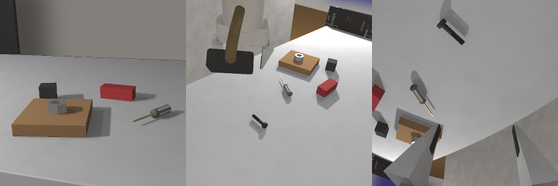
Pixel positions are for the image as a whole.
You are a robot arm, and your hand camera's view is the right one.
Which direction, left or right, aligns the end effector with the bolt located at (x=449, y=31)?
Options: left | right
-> left
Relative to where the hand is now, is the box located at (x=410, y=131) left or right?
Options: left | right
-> left
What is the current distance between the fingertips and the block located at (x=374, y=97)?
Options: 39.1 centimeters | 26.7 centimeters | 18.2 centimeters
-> 26.7 centimeters
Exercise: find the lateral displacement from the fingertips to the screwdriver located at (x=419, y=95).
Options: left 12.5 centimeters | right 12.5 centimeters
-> left 12.5 centimeters
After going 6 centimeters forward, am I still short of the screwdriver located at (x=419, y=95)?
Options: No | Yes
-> Yes
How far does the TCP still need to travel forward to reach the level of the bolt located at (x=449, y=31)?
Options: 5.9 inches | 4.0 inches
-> 4.0 inches
